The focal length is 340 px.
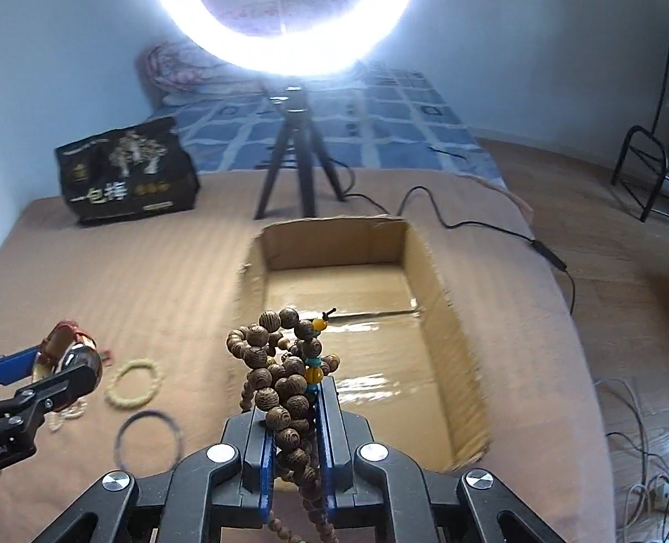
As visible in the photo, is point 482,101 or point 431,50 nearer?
point 431,50

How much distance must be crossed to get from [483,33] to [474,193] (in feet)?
4.109

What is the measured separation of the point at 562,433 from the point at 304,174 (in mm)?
391

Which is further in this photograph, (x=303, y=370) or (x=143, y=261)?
(x=143, y=261)

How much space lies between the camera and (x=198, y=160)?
0.657m

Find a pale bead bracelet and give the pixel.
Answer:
(134, 375)

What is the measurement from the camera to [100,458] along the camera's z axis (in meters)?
0.226

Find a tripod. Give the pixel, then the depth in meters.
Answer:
(305, 164), 0.384 meters

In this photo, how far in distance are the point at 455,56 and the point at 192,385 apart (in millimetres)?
1656

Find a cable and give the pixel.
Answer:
[549,253]

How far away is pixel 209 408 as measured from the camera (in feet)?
0.901

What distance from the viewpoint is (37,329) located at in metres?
0.328

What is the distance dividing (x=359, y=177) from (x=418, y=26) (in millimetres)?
1204

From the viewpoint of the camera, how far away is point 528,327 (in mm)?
341

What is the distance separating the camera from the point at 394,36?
126.5cm

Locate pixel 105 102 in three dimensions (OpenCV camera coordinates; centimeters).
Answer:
(-66.6, -53.2, 77.4)

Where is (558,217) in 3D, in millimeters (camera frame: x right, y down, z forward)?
(851, -217, 1089)

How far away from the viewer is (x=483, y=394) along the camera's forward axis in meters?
0.217

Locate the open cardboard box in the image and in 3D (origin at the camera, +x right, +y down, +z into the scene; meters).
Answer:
(438, 313), at (0.094, 0.036, 0.299)

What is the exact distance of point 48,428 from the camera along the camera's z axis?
0.237 meters

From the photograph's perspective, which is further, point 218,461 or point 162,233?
point 162,233
